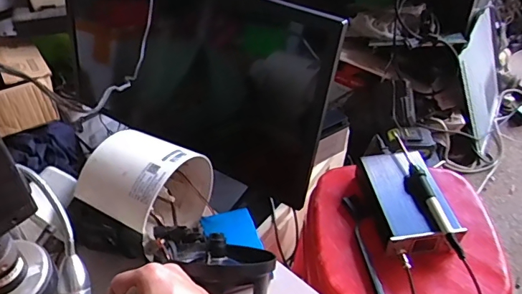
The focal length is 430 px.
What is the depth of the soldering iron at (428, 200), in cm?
61.3
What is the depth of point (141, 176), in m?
0.487
